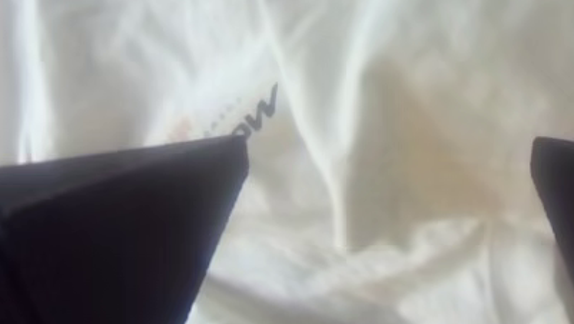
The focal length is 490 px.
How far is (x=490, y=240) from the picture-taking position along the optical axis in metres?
0.183

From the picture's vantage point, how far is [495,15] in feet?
0.395

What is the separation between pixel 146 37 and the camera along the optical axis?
0.755ft

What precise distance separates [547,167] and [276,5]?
0.109m

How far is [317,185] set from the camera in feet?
0.629

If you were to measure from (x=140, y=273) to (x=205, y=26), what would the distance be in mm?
157

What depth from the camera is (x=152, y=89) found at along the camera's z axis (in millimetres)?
238

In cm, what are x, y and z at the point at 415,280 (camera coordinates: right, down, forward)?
(5.1, 5.2, 20.0)

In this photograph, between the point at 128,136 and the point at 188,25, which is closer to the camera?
the point at 188,25

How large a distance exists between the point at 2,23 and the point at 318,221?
0.238 meters

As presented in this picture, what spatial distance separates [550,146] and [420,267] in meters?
0.110

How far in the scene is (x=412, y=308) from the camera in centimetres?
20.4

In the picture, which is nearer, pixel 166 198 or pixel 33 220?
pixel 33 220

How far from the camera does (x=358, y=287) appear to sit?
0.688ft

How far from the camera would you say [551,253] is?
177 millimetres

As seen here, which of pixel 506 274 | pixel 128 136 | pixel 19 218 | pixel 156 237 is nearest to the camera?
pixel 19 218

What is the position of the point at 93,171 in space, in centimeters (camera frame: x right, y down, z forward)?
(-3.0, 0.3, 7.4)

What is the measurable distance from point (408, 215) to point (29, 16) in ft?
0.790

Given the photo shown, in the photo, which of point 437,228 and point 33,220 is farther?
point 437,228

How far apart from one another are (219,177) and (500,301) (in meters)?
0.136

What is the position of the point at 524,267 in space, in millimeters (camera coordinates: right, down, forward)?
(91, 47, 180)

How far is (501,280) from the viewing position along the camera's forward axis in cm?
18.4

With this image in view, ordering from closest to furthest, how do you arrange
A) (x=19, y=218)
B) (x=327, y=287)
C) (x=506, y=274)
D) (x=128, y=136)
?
1. (x=19, y=218)
2. (x=506, y=274)
3. (x=327, y=287)
4. (x=128, y=136)
